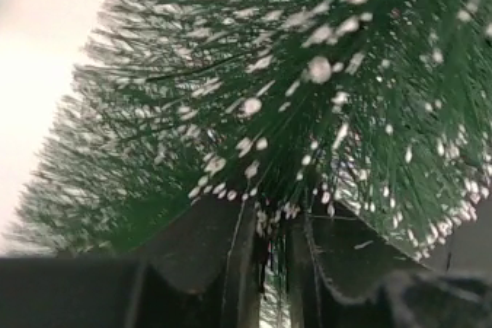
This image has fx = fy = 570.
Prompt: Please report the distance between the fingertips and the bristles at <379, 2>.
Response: Approx. 0.059 metres

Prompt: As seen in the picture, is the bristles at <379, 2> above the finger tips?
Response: Yes

